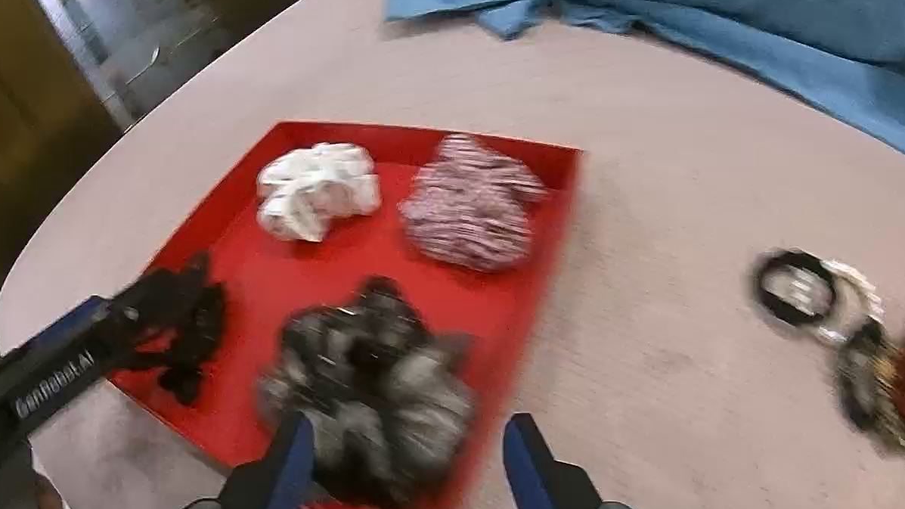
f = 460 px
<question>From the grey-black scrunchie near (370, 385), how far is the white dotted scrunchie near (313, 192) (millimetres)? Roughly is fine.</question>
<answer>Approximately 128 mm</answer>
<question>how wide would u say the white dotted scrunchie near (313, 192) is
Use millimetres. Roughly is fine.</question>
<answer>Approximately 77 mm</answer>
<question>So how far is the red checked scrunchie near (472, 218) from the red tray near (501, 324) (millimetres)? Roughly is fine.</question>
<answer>Approximately 55 mm</answer>
